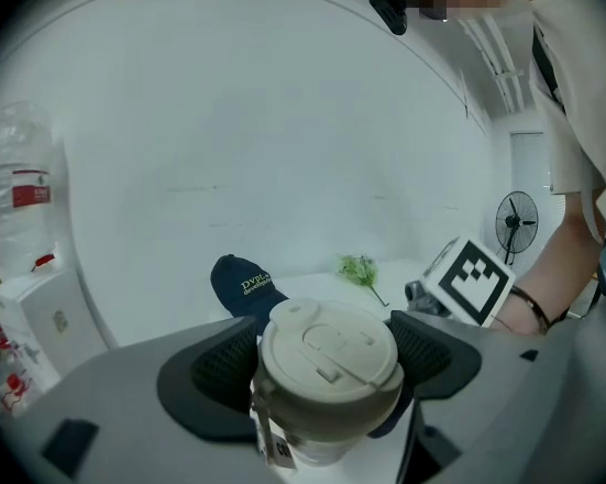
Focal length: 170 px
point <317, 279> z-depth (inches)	22.8
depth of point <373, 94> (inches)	22.2
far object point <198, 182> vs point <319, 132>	point <319, 132>
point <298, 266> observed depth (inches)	24.4
